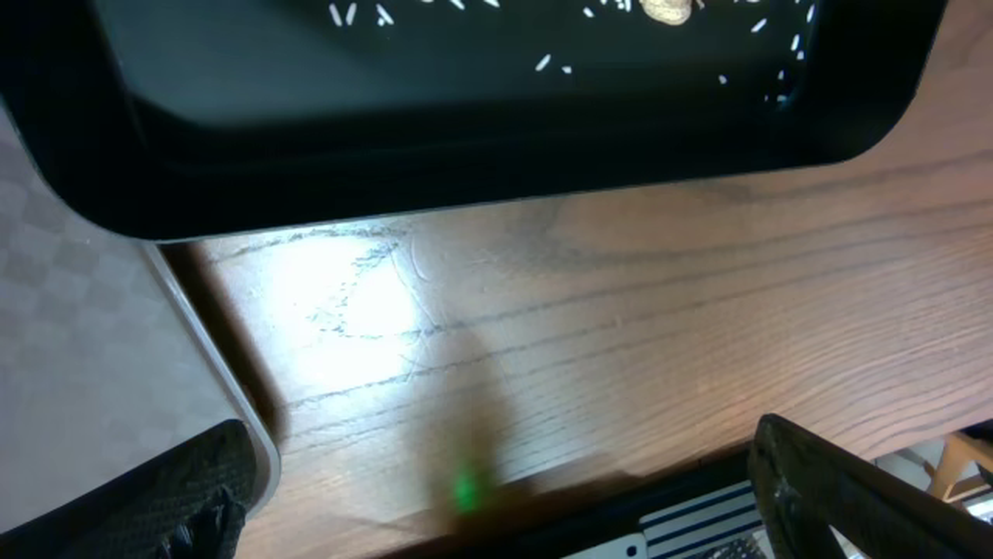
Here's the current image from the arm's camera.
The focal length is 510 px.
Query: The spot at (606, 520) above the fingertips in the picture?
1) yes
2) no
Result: 2)
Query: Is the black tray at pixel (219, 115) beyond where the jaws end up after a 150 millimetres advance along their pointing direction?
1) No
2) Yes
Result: 1)
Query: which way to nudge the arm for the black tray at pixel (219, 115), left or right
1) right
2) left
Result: 2)
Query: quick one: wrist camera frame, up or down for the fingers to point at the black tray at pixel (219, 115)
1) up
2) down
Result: 1)
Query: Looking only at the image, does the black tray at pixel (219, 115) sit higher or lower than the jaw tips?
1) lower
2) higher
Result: 2)
